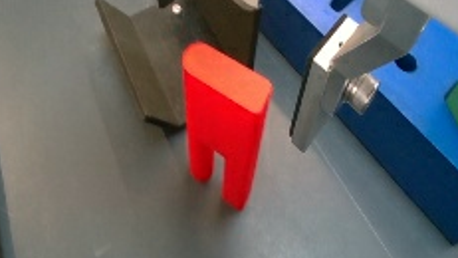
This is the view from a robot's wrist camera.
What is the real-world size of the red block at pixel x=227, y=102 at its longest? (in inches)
3.9
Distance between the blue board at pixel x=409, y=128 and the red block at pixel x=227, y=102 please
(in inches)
5.9
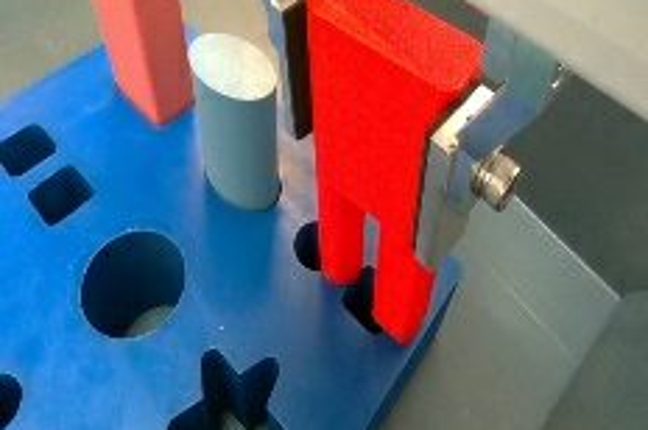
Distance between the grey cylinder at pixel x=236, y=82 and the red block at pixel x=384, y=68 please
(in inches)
3.5
